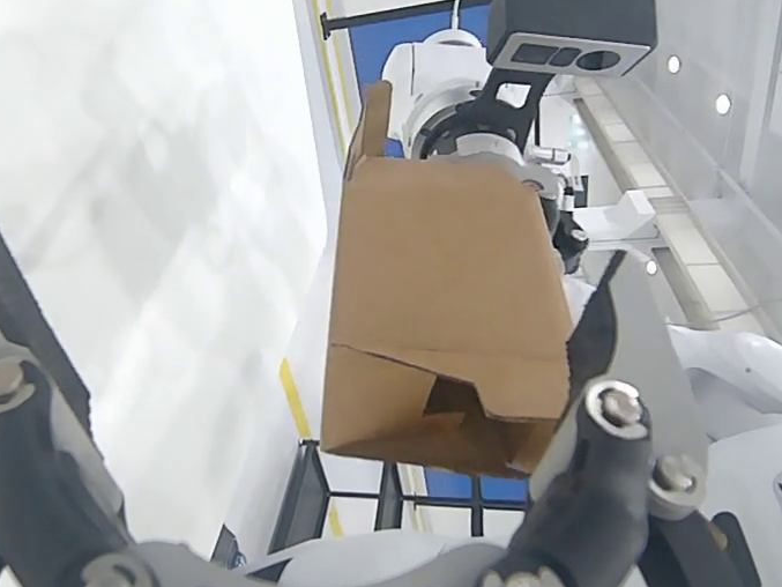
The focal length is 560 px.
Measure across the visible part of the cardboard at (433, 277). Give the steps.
Physical size ≈ 7.6 cm
Edge pixels: (335, 269), (562, 289)
Apparent size = √((562 − 335)² + (289 − 269)²) = 228 px
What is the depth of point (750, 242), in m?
4.765
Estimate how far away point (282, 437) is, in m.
2.215
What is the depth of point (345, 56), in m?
3.211
